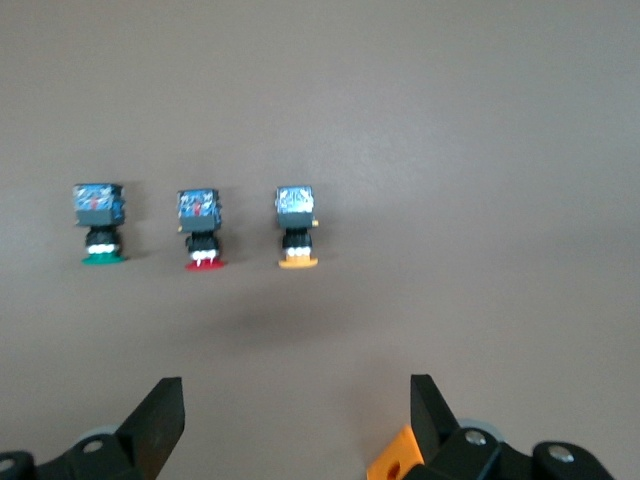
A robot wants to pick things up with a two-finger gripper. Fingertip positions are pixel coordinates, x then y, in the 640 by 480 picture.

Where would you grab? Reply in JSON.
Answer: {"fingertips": [[70, 227], [143, 221]]}

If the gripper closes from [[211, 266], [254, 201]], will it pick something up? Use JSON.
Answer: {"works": false, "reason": "finger_hits_object"}

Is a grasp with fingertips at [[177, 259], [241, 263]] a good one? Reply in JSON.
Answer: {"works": true}

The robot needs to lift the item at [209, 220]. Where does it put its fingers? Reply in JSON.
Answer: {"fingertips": [[177, 230], [232, 226]]}

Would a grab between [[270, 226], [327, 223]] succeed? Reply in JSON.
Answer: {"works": true}

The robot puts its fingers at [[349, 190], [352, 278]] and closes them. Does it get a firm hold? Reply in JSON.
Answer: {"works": false, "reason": "misses"}

